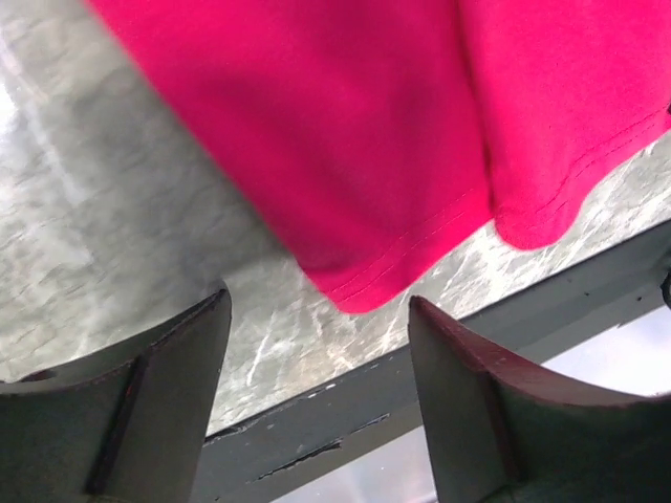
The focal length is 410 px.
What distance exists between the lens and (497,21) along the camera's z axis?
0.345 feet

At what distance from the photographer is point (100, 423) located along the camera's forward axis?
6.8 cm

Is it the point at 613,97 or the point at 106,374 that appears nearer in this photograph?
the point at 106,374

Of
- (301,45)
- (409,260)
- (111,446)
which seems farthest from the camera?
(409,260)

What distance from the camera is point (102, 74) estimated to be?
9.0 centimetres

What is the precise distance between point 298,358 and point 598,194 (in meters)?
0.17

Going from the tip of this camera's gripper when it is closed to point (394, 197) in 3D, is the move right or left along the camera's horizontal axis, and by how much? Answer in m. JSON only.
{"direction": "right", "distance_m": 0.026}

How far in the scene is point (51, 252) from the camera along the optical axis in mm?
114

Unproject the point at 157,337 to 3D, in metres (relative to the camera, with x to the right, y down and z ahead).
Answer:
(-0.042, 0.020, 0.098)

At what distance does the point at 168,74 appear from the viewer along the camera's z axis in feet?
0.30

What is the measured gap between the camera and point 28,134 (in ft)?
0.30

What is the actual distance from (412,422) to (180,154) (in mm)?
262

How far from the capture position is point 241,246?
5.42 inches

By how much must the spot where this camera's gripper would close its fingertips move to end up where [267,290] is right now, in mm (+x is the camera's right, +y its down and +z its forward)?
(-19, -4, 8)

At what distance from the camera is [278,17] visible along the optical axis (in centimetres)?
9.2

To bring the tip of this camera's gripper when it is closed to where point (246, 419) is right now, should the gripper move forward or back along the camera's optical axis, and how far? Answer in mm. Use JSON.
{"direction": "forward", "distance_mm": 68}

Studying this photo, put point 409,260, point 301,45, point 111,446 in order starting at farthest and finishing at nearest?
1. point 409,260
2. point 301,45
3. point 111,446

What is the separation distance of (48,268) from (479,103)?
136mm

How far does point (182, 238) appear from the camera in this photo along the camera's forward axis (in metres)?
0.13

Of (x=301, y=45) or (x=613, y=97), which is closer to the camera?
(x=301, y=45)

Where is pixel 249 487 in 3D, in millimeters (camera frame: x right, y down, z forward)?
(-55, 150, 262)

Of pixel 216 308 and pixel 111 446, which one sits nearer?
pixel 111 446

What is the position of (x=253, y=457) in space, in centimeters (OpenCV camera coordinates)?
(-4.8, 12.1, 24.2)

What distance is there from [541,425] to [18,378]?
0.16m

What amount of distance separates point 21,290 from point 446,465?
0.13m

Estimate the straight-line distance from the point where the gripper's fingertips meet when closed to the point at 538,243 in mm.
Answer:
88

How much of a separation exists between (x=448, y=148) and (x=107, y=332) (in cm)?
13.1
